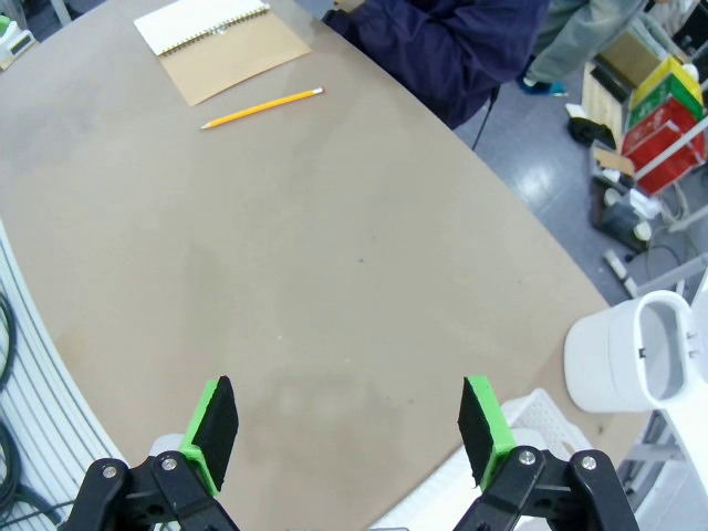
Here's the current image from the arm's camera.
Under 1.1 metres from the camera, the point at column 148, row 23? Yes
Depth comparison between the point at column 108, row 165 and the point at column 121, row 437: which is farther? point at column 108, row 165
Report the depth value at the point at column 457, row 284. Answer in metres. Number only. 0.476
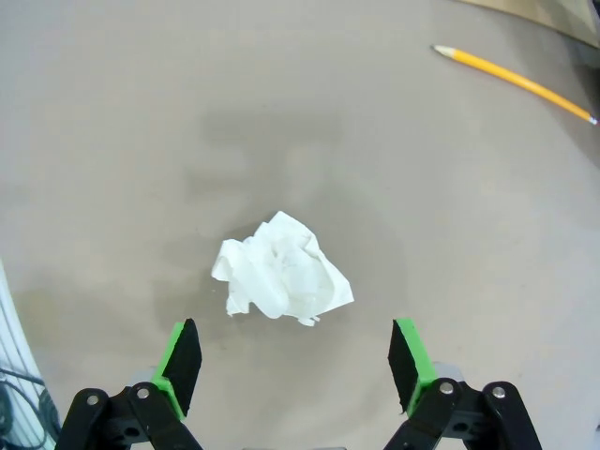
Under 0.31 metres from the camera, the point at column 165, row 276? Yes
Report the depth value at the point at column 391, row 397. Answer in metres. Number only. 0.223
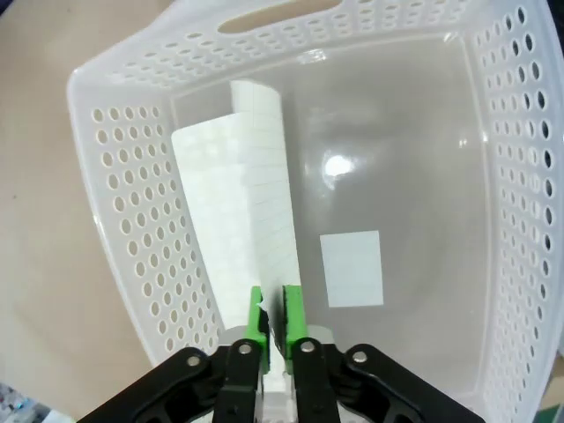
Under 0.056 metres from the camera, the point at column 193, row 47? No
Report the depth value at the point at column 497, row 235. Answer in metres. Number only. 0.161
